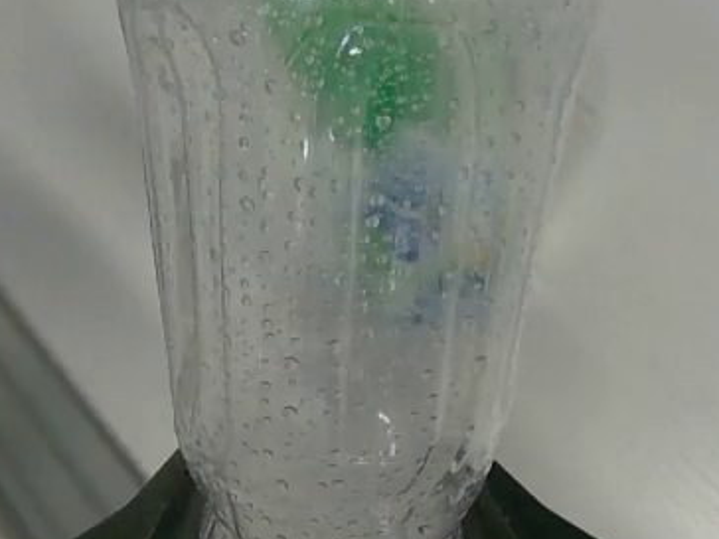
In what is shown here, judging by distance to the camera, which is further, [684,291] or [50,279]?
[50,279]

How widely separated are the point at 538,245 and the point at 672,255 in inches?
2.21

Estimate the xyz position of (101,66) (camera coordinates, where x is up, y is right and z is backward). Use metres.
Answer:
(0.126, -0.160, -0.491)

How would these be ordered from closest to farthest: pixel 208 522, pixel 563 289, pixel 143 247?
pixel 208 522, pixel 563 289, pixel 143 247

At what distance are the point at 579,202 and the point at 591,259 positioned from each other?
0.028 metres

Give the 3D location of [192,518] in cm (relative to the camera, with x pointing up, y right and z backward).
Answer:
(-3.7, -2.5, -11.3)

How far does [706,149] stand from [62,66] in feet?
1.259

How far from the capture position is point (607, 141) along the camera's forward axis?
35.9cm

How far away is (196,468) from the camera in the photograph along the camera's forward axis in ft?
0.415

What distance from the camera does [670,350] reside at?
31.6 cm

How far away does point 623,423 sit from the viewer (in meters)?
0.312

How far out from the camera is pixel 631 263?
1.097 ft

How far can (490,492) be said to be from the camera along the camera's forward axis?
11.3cm

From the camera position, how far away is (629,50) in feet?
1.222

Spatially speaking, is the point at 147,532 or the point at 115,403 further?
the point at 115,403

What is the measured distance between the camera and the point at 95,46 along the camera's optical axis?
498 mm

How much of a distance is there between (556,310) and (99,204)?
267 millimetres

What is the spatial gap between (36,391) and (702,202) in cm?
34.9

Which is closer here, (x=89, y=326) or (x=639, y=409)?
(x=639, y=409)

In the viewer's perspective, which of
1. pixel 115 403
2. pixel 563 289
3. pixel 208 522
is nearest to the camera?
pixel 208 522

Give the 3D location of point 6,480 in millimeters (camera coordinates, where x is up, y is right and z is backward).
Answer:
(-115, -193, -409)

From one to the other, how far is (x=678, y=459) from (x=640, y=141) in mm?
141

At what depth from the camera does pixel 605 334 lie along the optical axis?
32.7cm
